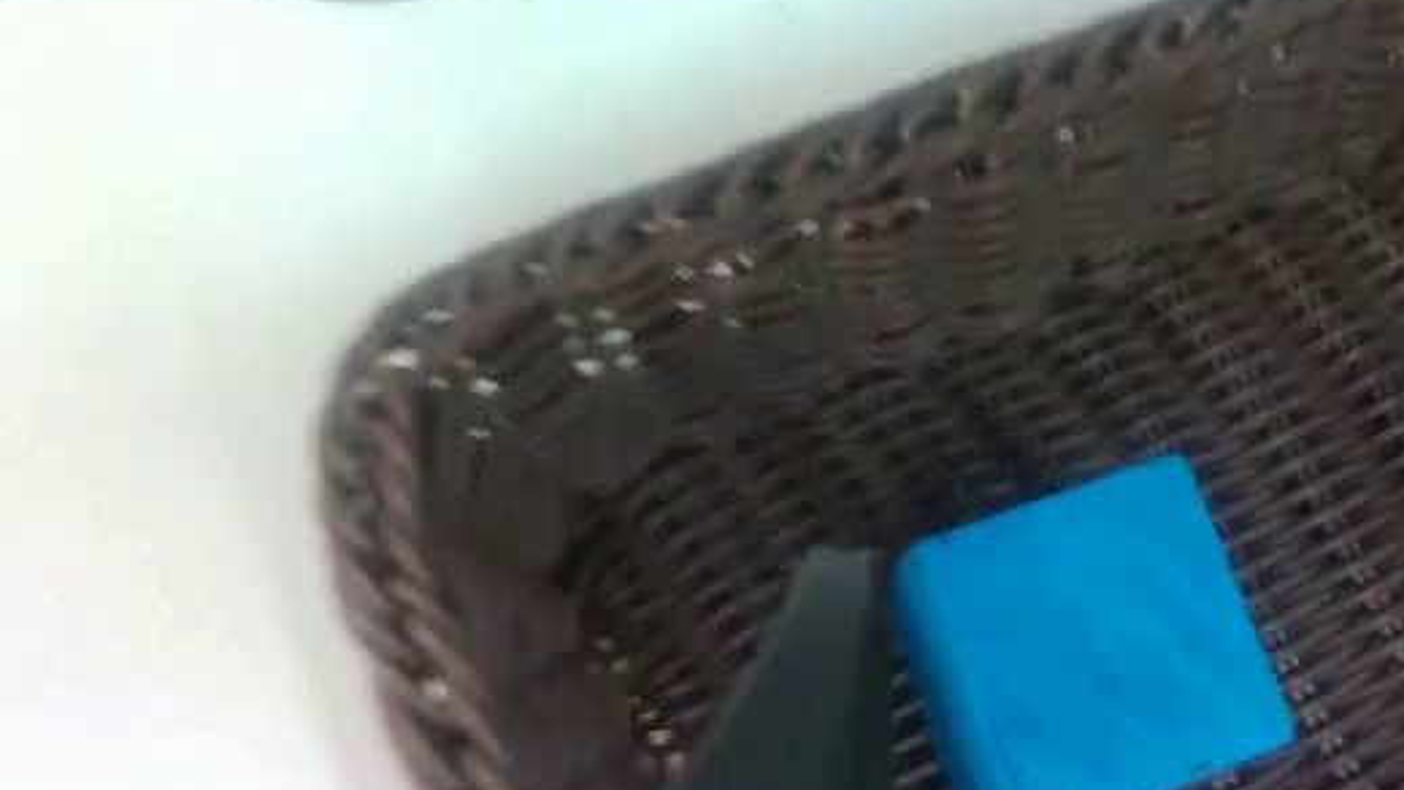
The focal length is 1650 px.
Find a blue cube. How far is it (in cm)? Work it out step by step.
Position in the image: (1078, 637)
Endpoints: (925, 710), (1241, 597)
Span in the image = √((1241 - 925)² + (710 - 597)²) = 336 px
Physical span ≈ 5.5 cm
Distance from the camera = focal length · physical span / span in the image = 1650 · 5.5 / 336 = 27.0 cm
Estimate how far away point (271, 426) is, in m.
0.33
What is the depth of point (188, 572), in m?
0.32
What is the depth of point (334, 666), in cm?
31.8
